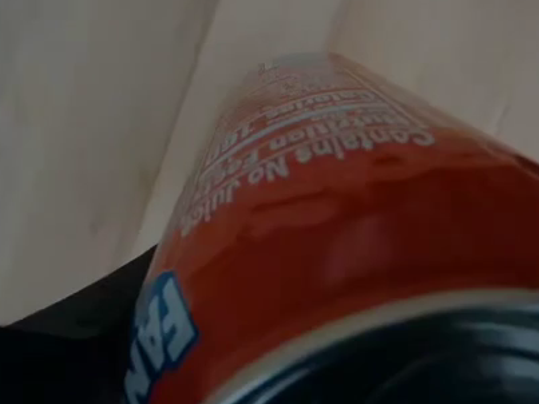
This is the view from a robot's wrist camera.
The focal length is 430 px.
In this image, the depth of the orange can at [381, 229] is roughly 2 inches.
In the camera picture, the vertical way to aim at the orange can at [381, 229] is up.
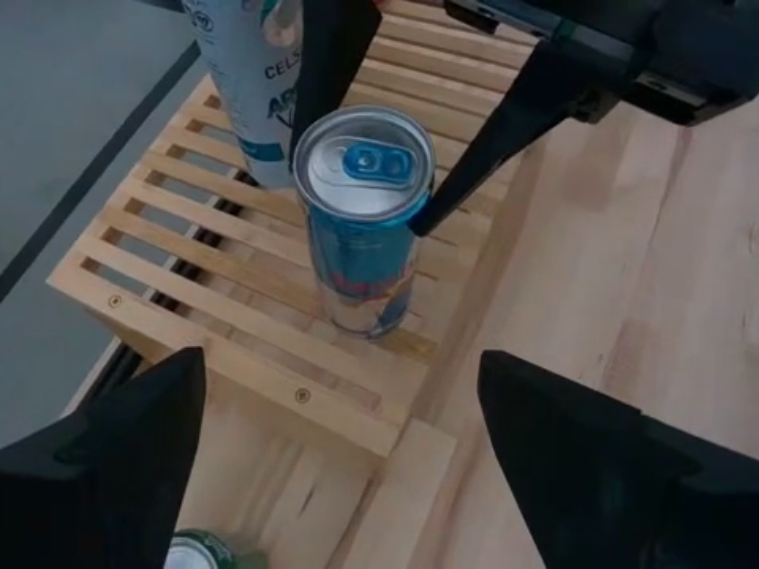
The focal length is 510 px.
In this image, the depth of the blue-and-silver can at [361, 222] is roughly 7 inches.
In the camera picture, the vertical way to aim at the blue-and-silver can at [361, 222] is up.
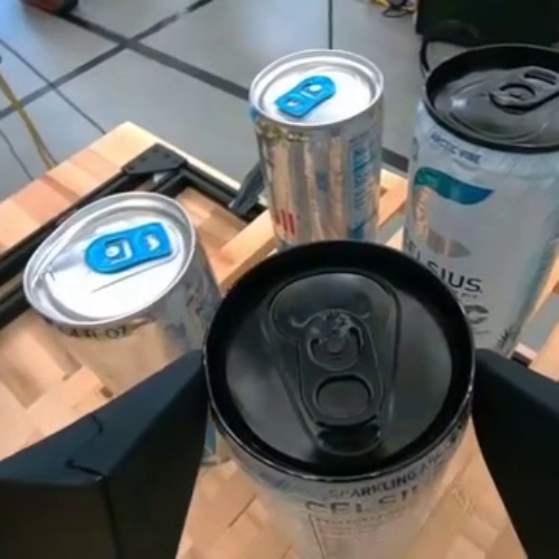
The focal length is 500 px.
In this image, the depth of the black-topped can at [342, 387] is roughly 4 inches.
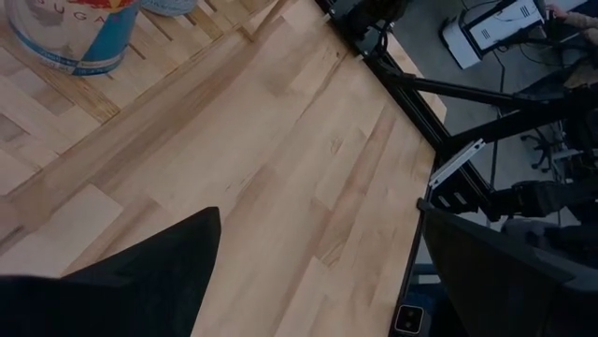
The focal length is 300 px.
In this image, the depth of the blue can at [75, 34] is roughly 5 inches.
